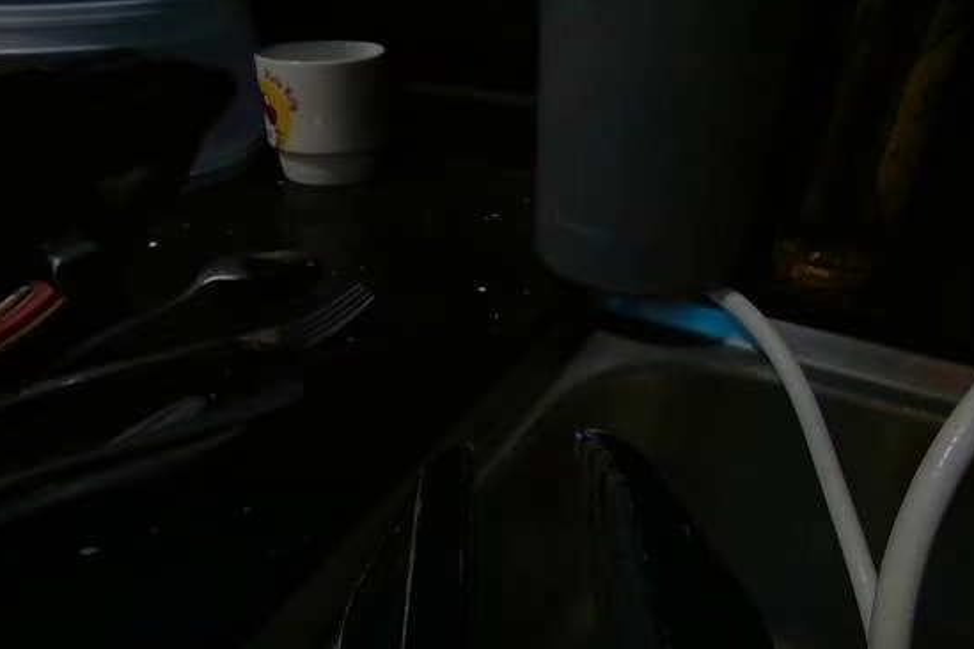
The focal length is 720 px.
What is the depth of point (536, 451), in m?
0.322
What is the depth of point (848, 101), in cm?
31.8
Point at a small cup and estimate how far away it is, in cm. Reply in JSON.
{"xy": [322, 98], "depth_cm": 45.0}
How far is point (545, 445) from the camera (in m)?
0.327
